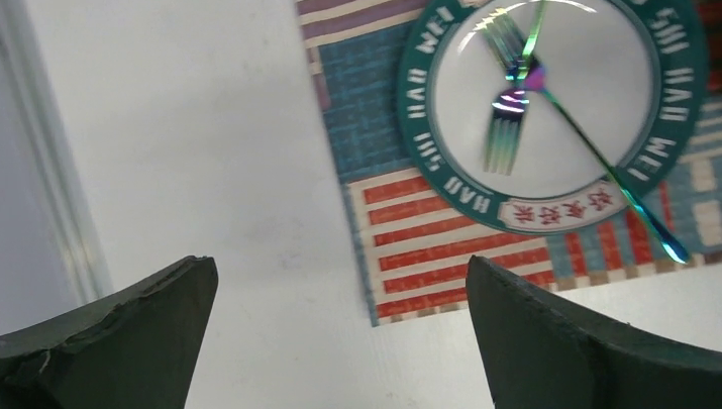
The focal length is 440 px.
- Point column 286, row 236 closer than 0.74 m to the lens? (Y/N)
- Y.
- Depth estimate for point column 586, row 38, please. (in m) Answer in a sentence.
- The camera is separated from point column 586, row 38 by 0.310 m.
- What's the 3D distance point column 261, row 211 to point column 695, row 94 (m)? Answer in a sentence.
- In the real scene, point column 261, row 211 and point column 695, row 94 are separated by 0.317 m, point to point.
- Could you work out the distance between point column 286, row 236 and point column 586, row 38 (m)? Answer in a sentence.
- The distance from point column 286, row 236 to point column 586, row 38 is 0.263 m.
